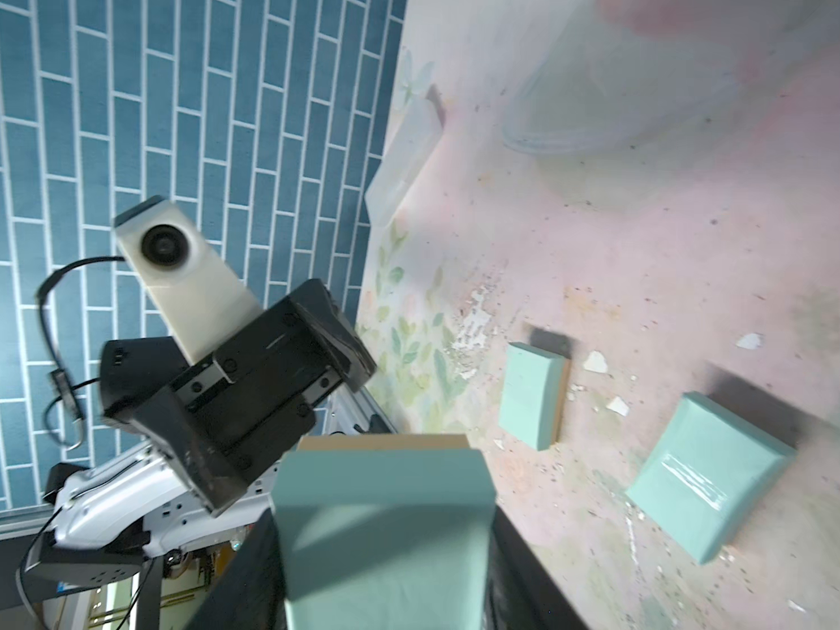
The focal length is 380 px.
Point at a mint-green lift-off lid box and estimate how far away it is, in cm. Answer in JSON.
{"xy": [716, 461], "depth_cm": 22.2}
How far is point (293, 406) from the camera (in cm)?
20.0
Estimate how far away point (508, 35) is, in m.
0.421
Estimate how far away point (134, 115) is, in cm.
55.7
